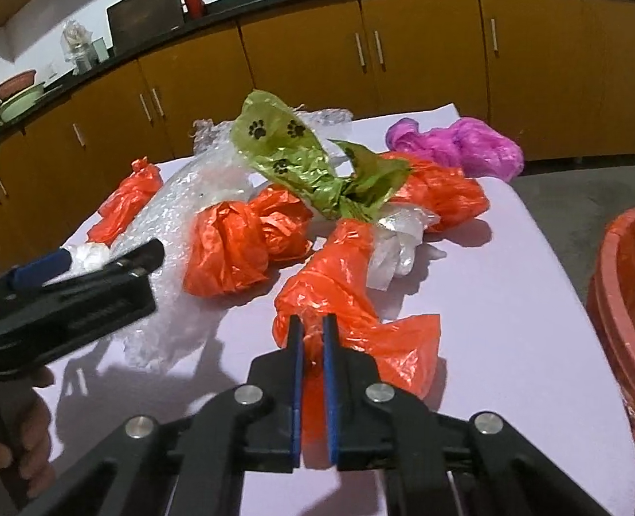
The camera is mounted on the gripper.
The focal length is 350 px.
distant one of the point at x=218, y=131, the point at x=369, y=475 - the point at x=218, y=131
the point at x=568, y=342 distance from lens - 0.160 meters
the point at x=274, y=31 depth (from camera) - 0.883 meters
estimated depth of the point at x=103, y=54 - 1.252 meters
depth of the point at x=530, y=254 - 0.218 meters
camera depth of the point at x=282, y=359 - 0.097 meters
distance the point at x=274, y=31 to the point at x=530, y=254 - 0.980 meters
